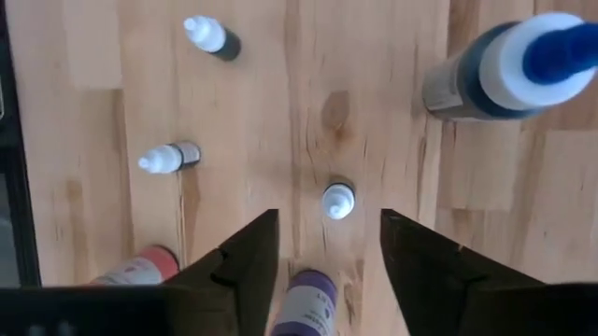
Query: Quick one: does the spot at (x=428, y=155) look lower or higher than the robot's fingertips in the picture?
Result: higher
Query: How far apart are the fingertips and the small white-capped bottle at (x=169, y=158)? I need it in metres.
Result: 0.119 metres
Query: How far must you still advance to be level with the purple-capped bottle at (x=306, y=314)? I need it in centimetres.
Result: 3.0 centimetres
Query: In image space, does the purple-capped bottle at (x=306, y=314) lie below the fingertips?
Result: yes
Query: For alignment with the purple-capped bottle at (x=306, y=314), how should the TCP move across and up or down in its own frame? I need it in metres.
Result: left by 0.010 metres and down by 0.076 metres
